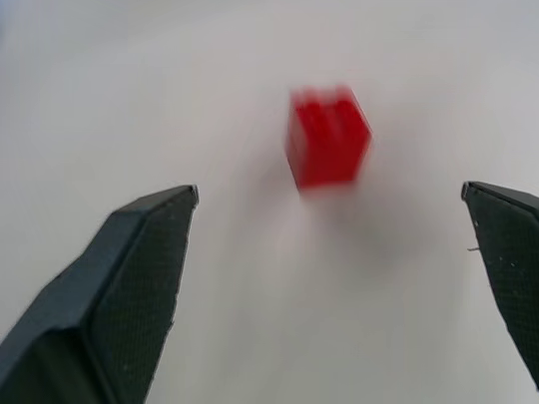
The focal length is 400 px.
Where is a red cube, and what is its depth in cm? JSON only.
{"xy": [329, 132], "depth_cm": 17.1}
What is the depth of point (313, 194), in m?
0.198
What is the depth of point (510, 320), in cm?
8.1
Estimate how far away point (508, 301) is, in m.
0.082
